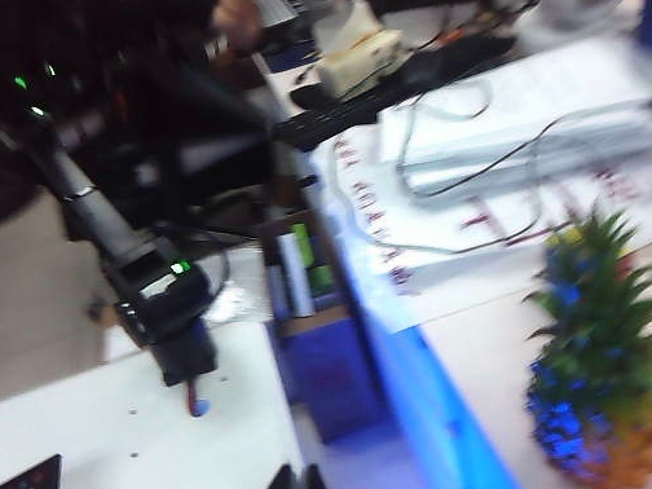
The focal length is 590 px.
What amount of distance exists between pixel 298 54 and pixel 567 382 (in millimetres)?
1029

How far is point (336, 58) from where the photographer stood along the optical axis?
95.6 centimetres

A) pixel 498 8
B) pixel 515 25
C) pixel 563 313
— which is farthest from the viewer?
pixel 498 8

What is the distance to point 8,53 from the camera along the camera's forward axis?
385mm

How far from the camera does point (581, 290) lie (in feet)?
1.13

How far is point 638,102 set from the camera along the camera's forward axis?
26.81 inches

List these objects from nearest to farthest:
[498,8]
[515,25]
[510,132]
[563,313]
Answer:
[563,313] → [510,132] → [515,25] → [498,8]

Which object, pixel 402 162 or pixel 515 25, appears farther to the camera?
pixel 515 25

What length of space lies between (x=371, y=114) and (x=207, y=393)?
1.661 ft

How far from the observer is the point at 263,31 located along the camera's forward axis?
1344mm

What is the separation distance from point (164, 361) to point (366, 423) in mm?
859

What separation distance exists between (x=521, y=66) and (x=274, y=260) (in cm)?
67.8

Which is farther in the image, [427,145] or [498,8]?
[498,8]

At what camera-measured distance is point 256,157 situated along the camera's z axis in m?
1.57

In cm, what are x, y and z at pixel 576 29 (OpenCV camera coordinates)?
(40.9, -35.2, 94.9)

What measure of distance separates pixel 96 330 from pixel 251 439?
1633 mm

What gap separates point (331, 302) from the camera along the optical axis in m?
1.21

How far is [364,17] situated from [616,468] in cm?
77.6

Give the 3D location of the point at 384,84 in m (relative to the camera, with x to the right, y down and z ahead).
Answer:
(0.097, -0.262, 0.963)

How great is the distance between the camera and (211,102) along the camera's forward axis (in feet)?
1.18

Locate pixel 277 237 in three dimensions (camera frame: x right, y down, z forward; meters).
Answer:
(-0.105, -0.015, 1.279)

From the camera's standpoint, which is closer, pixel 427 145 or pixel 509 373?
pixel 509 373

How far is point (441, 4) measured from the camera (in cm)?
116.8
